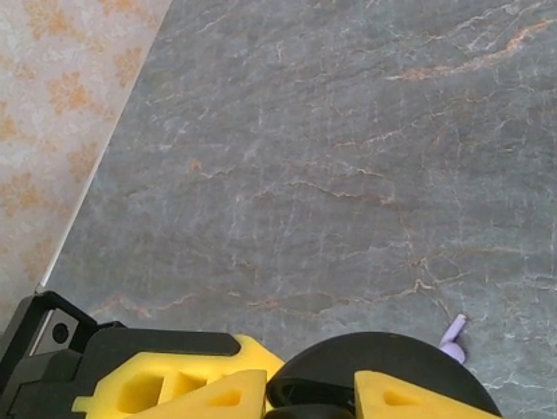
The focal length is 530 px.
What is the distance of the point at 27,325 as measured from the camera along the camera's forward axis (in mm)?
159

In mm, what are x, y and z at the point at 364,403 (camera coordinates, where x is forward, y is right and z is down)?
(77, 13, 28)

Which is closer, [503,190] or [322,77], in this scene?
[503,190]

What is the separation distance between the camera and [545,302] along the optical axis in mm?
294

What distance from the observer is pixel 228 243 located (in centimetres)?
47.0

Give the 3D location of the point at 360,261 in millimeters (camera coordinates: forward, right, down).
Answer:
(380, 60, 37)

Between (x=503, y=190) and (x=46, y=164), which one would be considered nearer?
(x=503, y=190)

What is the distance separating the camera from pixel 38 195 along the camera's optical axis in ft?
2.277

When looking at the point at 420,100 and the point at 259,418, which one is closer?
the point at 259,418

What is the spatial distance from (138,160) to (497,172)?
398 millimetres

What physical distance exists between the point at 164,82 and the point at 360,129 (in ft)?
0.954

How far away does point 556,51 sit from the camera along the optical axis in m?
0.332

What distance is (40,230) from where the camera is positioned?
709 millimetres

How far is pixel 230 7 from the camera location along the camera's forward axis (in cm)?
57.7

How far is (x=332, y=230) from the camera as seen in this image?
403mm

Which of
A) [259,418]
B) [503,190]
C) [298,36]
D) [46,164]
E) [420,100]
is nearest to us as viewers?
[259,418]

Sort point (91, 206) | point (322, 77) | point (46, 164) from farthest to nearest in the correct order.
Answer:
point (46, 164)
point (91, 206)
point (322, 77)

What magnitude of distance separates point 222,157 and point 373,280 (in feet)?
0.690

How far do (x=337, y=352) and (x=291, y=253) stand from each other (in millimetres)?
321

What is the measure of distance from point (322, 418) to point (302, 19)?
1.534ft

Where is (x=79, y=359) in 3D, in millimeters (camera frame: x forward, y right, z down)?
(136, -50, 38)

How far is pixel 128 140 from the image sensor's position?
2.042 feet

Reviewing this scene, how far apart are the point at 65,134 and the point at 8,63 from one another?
10.8cm
